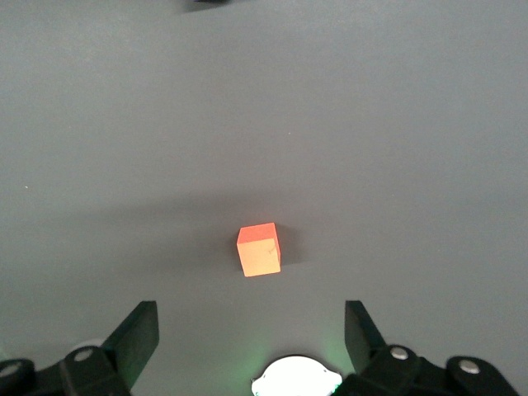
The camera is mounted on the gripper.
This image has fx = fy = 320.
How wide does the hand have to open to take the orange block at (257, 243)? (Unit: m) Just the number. 0.063
